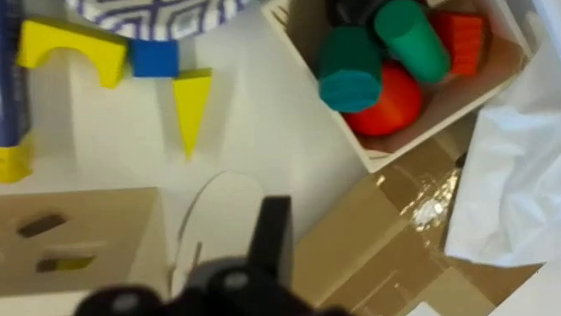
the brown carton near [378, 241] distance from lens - 17 inches.
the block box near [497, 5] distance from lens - 16 inches.
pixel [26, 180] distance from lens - 18 inches.
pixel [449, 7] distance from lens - 17 inches.
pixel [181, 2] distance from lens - 17 inches.
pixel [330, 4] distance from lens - 16 inches.
